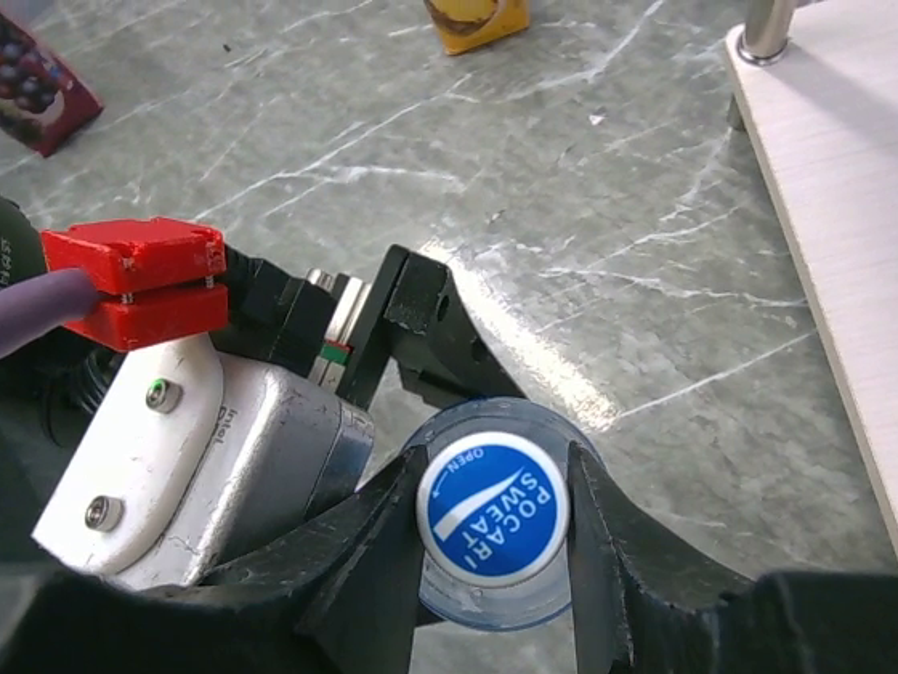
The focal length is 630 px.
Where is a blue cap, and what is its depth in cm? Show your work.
Pixel: (494, 509)
Edge pixels: (493, 432), (493, 586)
Apparent span = 586 - 432 = 154 px
Actual span: about 2.9 cm
Depth = focal length * actual span / apparent span = 630 * 2.9 / 154 = 11.9 cm
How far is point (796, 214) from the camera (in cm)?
34.7
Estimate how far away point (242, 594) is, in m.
0.064
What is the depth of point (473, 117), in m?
0.480
